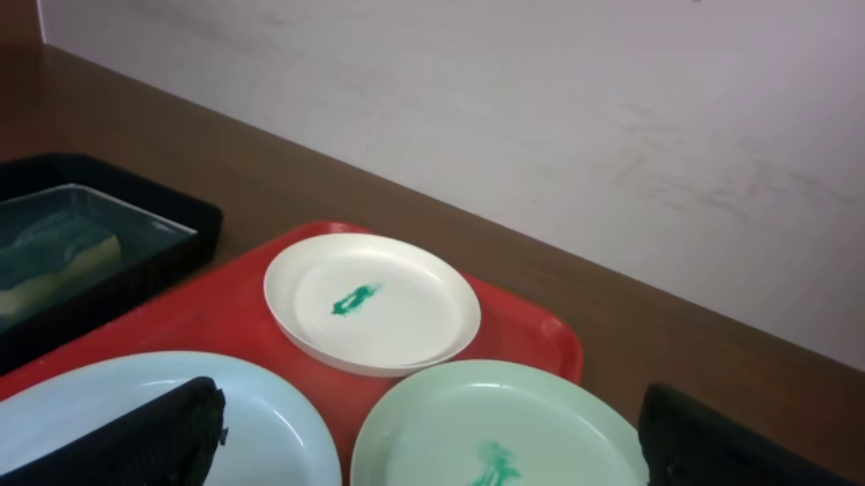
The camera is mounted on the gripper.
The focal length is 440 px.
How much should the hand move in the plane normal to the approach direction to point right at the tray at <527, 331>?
0.094 meters to the right; 0.184 meters down
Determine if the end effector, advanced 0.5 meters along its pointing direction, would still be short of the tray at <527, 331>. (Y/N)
N
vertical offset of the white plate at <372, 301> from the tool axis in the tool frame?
0.145 meters down
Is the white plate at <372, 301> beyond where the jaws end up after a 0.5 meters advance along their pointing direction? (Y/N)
N
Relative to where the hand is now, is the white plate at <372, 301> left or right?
left
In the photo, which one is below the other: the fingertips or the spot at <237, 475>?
the spot at <237, 475>
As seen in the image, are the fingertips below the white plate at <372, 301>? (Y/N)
Y
